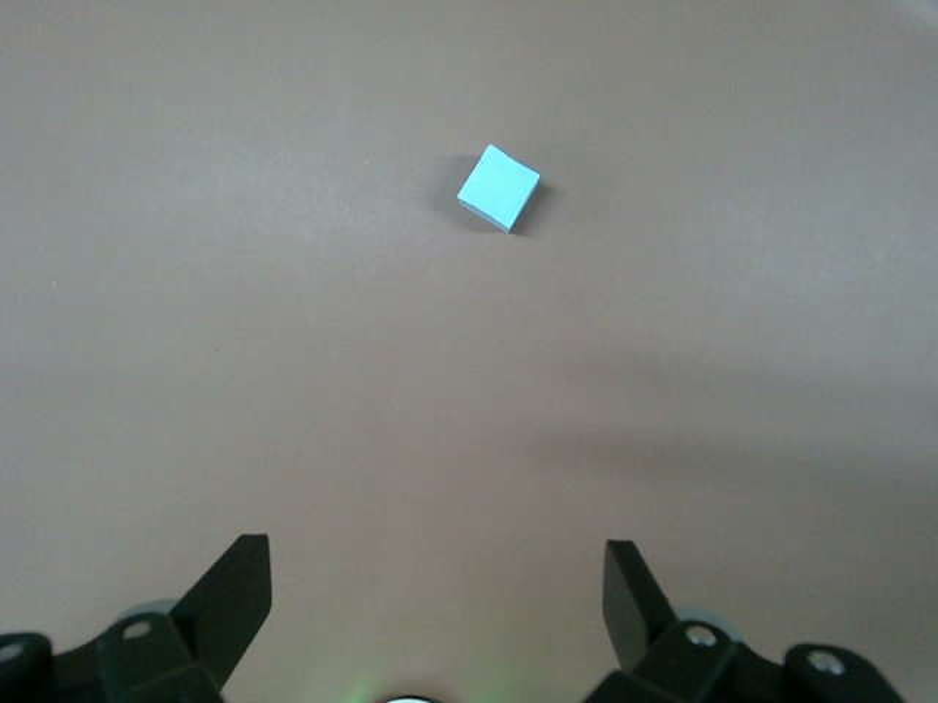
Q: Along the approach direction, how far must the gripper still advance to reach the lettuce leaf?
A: I can't spot any lettuce leaf.
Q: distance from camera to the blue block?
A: 21.6 inches
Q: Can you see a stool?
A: no
